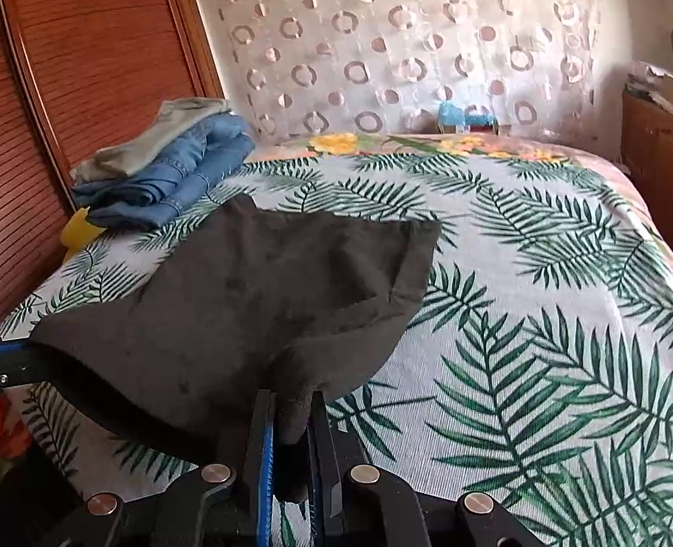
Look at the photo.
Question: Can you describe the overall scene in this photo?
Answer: A gripper is handling a dark piece of fabric on a bed covered with a leaf-patterned sheet. A stack of folded clothes sits at the left beside a reddish-brown wooden surface with slats. At the back hangs a pale, patterned curtain, with a wooden piece of furniture at the right.

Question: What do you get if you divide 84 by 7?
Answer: The result is 12

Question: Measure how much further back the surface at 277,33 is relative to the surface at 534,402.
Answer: about 170.5 centimeters

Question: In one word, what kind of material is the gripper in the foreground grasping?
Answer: Fabric

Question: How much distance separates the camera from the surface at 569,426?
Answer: about 15.4 centimeters

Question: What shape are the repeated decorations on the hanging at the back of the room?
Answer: They are round, with some forming rings and others solid dots.

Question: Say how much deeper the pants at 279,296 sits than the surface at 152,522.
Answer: about 18.0 centimeters

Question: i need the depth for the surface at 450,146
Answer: about 131.8 centimeters

